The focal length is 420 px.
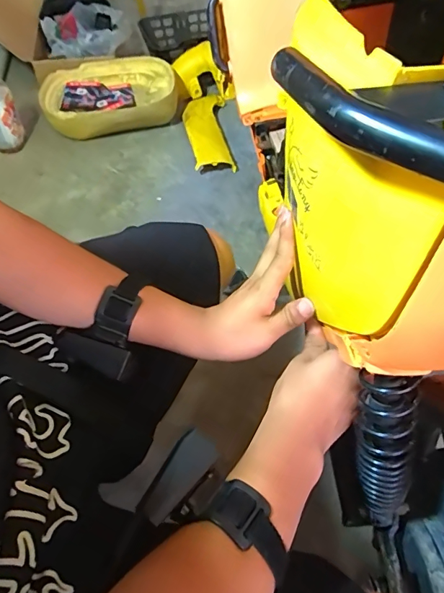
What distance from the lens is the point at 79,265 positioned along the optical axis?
42.9 cm

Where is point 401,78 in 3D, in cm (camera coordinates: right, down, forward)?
(8.8, -10.7, 20.7)

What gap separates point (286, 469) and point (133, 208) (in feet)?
2.784

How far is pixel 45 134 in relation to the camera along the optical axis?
3.910 feet

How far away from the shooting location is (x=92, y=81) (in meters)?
1.243

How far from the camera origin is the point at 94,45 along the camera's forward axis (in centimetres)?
136.0

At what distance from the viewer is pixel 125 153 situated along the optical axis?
3.740 ft

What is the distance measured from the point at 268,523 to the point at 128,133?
1113mm

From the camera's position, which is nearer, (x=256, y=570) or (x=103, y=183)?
(x=256, y=570)

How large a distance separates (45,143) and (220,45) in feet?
1.961

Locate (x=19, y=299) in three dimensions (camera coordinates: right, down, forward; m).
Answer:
(-0.197, 0.003, 0.412)

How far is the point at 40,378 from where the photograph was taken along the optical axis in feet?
1.283

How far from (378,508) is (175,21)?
156.2 centimetres

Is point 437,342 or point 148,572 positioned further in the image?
point 148,572

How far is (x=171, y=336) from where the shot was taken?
16.17 inches

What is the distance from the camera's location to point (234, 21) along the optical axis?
2.604 ft

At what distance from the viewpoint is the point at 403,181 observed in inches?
7.73

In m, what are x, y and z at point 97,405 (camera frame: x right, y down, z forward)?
(-0.123, 0.107, 0.417)

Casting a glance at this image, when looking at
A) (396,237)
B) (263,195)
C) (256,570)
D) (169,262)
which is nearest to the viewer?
(396,237)

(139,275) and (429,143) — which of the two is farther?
(139,275)

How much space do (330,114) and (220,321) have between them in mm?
246

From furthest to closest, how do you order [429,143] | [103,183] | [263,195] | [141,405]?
1. [103,183]
2. [263,195]
3. [141,405]
4. [429,143]

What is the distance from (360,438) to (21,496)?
0.905 feet
